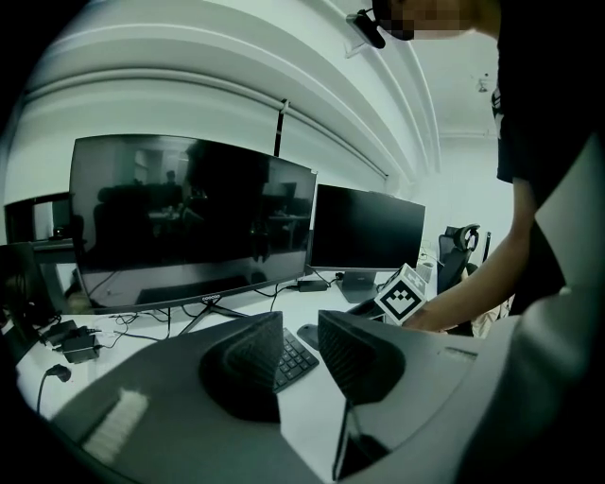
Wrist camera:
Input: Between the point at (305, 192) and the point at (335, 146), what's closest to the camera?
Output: The point at (305, 192)
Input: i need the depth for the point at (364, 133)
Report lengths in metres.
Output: ~0.961 m
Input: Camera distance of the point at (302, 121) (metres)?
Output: ~0.815 m
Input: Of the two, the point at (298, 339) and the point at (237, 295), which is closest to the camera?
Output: The point at (298, 339)
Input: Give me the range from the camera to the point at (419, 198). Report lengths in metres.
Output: ~2.157 m
